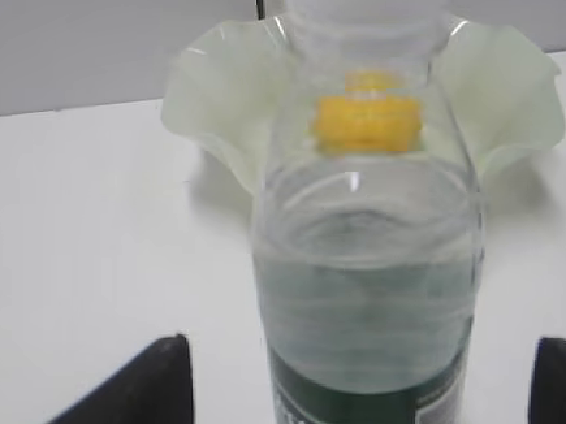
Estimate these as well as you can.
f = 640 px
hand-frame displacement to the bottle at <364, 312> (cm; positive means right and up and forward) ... (0.2, 0.4, 2.5)
